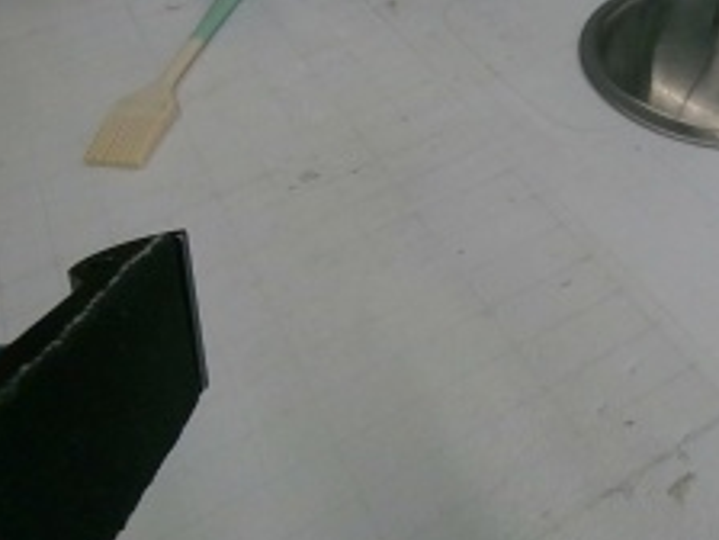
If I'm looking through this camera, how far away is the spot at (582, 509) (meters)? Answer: 0.210 meters
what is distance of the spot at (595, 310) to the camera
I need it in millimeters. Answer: 252 millimeters
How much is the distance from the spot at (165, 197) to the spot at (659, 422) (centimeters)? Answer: 23.0 centimeters
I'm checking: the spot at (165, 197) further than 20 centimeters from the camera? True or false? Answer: true
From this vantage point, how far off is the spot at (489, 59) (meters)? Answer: 0.357 meters
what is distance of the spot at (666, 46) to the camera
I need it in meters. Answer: 0.332 meters
